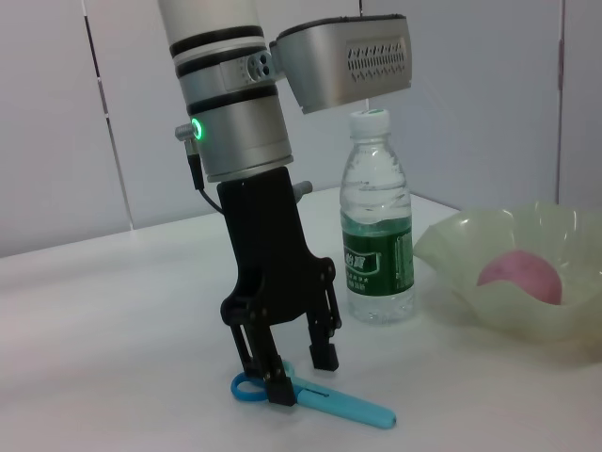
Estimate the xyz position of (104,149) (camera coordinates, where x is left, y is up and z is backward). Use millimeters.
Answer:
(283, 109, -801)

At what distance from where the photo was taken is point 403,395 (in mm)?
387

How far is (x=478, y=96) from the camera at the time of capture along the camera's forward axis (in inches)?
26.67

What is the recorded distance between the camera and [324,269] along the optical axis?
37.8 centimetres

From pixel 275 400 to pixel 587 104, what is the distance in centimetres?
40.2

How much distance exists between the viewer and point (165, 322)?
53.0cm

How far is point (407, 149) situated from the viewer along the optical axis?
2.777 ft

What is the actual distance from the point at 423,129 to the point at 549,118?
23.0 centimetres

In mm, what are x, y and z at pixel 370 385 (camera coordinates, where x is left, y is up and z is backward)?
(-44, -111, -401)

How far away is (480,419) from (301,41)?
249 millimetres

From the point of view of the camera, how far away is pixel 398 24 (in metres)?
0.324

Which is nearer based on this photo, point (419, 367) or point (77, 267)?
point (419, 367)

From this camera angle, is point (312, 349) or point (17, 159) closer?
point (312, 349)

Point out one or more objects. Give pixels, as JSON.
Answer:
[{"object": "water bottle", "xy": [376, 226]}]

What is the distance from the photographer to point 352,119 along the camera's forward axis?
1.470 ft

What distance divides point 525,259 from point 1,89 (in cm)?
66.0

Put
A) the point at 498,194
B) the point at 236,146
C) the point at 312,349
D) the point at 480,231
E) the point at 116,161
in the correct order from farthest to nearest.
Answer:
the point at 116,161 > the point at 498,194 > the point at 480,231 > the point at 312,349 > the point at 236,146

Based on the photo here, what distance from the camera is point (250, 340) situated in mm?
346
